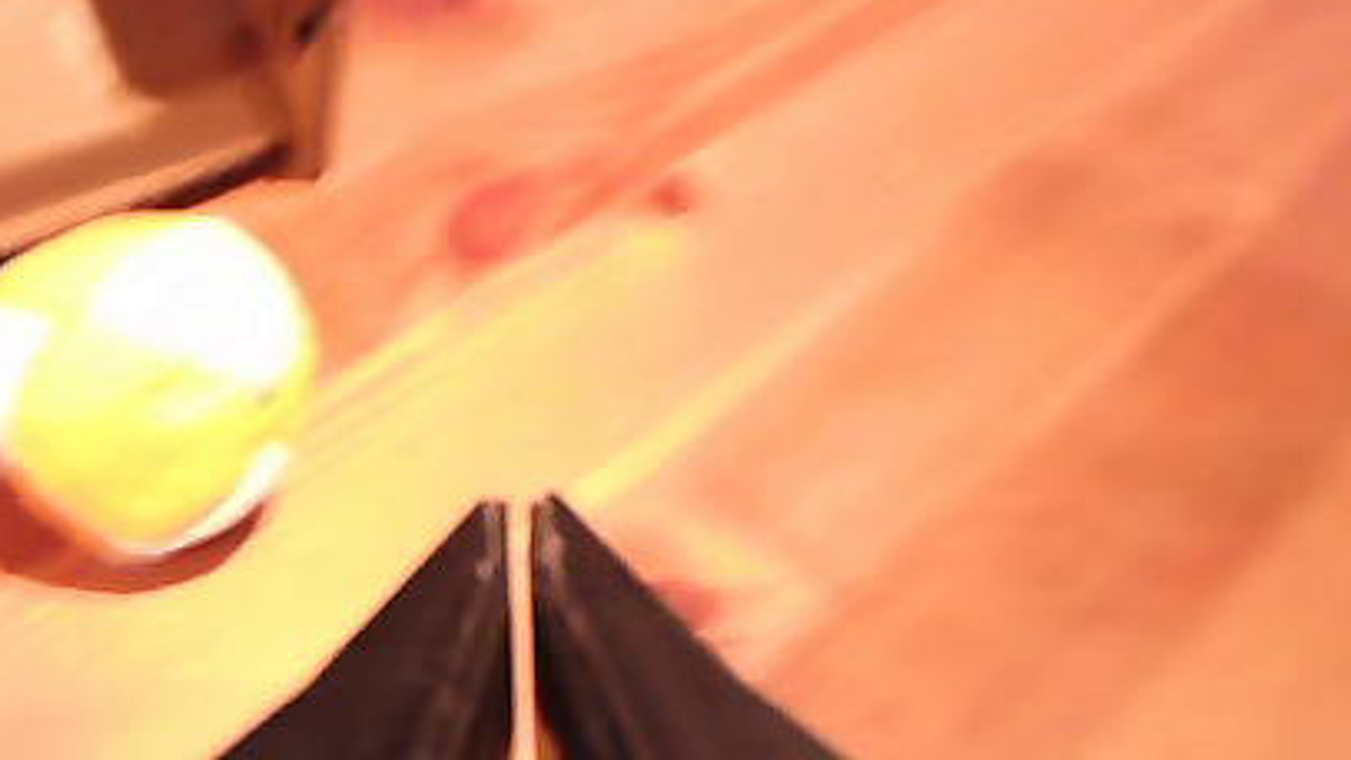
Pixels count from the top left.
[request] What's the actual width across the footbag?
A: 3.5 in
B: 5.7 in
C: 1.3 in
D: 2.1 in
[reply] D
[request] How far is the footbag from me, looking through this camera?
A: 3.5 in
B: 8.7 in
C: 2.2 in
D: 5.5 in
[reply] B
